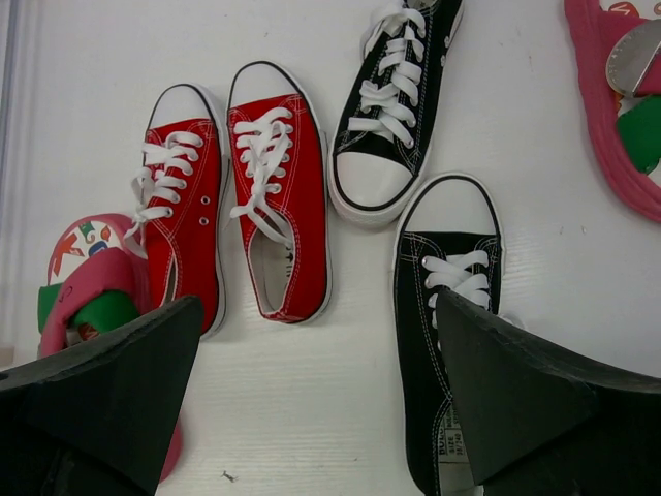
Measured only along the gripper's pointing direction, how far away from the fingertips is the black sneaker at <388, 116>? 219 mm
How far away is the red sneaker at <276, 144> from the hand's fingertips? 226 mm
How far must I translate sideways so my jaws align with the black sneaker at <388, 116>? 53 mm right
